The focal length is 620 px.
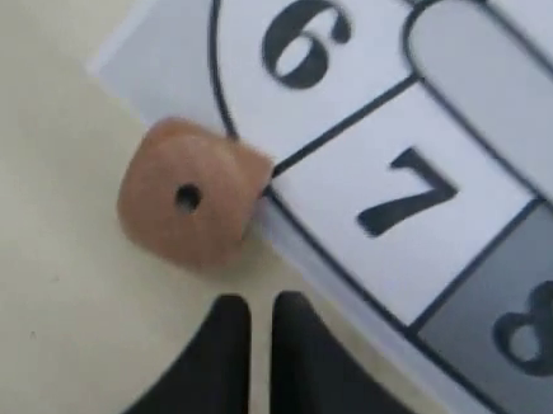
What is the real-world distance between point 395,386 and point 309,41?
9.1cm

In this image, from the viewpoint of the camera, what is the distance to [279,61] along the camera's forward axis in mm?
160

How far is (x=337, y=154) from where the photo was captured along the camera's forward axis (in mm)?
161

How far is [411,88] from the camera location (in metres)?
0.159

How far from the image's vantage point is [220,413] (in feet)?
0.246

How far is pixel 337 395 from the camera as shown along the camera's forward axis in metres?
0.081

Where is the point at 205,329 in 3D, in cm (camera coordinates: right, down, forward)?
(-1.1, 2.0, 10.0)

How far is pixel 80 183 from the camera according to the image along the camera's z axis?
16.5cm

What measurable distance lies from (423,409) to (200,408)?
10.2 cm

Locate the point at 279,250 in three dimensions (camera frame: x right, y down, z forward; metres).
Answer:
(0.001, 0.011, 0.163)

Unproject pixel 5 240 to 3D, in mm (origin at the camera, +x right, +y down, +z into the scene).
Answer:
(-73, 9, 167)

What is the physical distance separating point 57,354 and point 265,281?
0.196 ft

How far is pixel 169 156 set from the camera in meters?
0.135

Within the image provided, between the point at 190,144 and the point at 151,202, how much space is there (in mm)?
15

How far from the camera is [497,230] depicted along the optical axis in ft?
0.524

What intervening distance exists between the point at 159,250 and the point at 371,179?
0.057 meters

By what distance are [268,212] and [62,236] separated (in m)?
0.056

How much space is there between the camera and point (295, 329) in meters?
0.100
